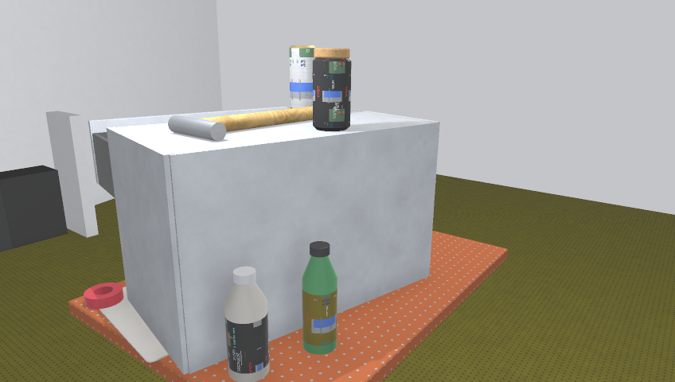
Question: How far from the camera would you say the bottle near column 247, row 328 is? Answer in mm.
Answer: approximately 635 millimeters

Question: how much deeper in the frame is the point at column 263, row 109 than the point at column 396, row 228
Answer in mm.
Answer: approximately 333 millimeters

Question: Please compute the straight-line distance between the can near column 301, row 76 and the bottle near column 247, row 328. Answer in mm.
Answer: approximately 479 millimeters

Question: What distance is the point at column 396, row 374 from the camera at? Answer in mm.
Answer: approximately 2121 millimeters

